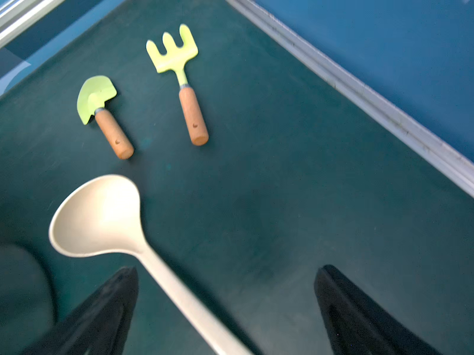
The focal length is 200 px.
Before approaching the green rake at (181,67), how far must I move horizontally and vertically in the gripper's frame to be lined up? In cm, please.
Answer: left by 6.7cm, up by 8.0cm
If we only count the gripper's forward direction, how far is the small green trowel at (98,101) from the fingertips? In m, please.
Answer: around 0.273m
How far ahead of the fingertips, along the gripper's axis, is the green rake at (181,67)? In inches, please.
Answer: around 11.3in
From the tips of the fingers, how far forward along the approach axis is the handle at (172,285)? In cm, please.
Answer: around 7.4cm
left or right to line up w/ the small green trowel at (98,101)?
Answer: left
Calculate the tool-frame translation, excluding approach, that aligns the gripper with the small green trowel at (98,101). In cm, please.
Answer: left by 20.6cm, up by 3.5cm
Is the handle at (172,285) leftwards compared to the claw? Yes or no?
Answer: yes
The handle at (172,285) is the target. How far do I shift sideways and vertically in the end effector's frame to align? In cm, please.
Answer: left by 5.4cm, down by 11.0cm
